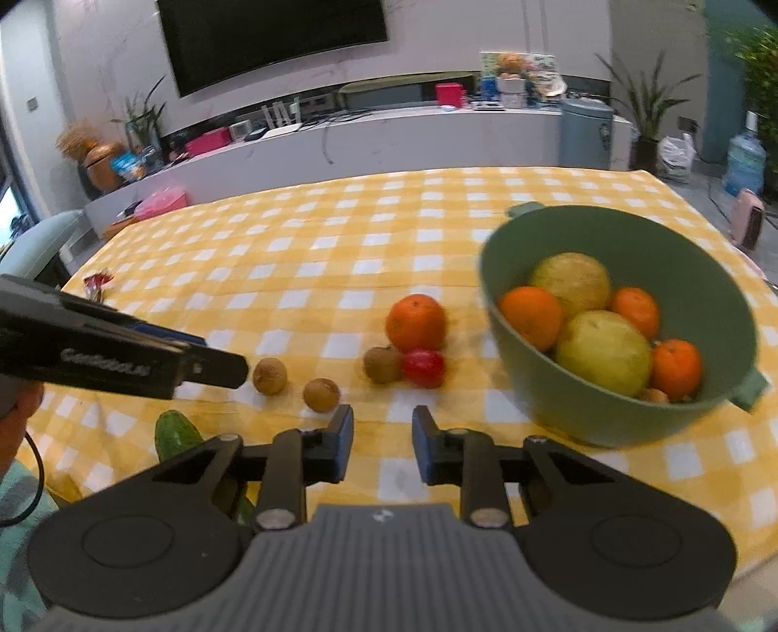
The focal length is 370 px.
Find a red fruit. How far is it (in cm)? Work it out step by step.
Location: (422, 365)
Edges: (402, 366), (445, 370)
Apparent span = √((445 - 402)² + (370 - 366)²) = 43 px
Real span ≈ 2.9 cm
Distance = focal length · real span / apparent span = 370 · 2.9 / 43 = 25.0 cm
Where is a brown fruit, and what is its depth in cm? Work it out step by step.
Location: (320, 394)
Edges: (309, 407), (334, 382)
Apparent span = √((334 - 309)² + (407 - 382)²) = 35 px
Real span ≈ 2.4 cm
Distance = focal length · real span / apparent span = 370 · 2.4 / 35 = 25.4 cm
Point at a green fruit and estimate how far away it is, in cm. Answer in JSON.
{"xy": [601, 347], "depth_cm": 18.1}
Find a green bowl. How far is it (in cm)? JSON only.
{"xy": [544, 389], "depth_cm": 16.5}
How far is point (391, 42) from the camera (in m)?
1.42
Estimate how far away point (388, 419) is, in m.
0.23
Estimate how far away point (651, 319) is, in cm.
21.8
